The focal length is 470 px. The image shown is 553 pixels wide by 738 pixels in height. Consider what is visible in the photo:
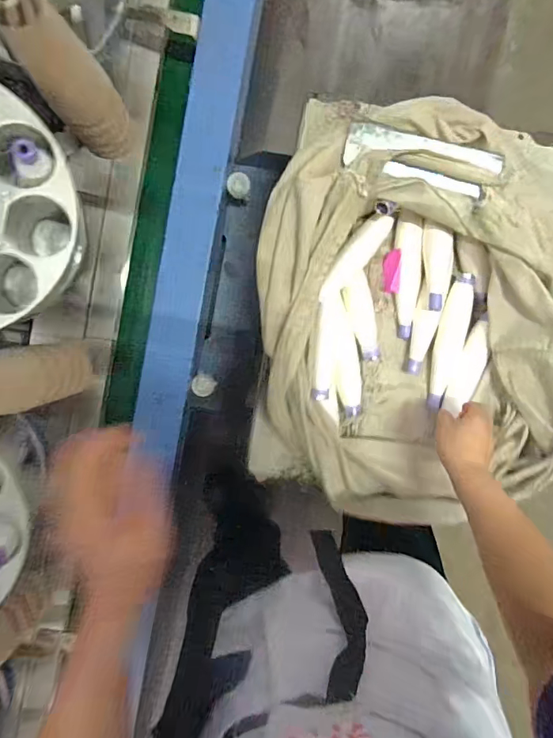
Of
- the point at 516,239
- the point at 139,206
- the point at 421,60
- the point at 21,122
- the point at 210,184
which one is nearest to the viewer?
the point at 21,122

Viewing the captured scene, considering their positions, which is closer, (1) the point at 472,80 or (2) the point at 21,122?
(2) the point at 21,122

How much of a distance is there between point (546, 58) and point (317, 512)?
1.233m

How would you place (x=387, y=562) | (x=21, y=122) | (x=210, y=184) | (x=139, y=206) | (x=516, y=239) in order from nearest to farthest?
(x=21, y=122)
(x=516, y=239)
(x=387, y=562)
(x=210, y=184)
(x=139, y=206)

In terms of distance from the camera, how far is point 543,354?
610mm

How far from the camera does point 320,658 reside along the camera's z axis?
438 mm

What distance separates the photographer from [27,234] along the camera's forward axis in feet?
1.869

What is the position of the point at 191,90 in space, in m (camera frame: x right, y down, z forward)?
(-0.170, -0.563, 0.924)

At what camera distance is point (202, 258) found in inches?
37.74

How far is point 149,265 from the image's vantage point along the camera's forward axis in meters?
1.084

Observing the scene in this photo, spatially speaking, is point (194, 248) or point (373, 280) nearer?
point (373, 280)

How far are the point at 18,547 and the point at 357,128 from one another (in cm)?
61.6

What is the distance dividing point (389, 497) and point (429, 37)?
1.160 metres

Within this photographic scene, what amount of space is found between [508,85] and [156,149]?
91.5cm

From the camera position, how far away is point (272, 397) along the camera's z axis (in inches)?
24.93

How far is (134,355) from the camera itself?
1.125m

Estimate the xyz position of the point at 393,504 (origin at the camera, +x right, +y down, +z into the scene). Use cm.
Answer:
(16.8, 19.2, 66.7)

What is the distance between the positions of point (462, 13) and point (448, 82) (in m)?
0.164

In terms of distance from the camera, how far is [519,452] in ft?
2.247

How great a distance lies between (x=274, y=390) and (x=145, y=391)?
43.7 cm

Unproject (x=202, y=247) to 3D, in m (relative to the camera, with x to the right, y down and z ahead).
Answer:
(-0.152, -0.250, 0.955)

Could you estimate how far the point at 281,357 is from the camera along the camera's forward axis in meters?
0.601

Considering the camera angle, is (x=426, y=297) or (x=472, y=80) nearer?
(x=426, y=297)
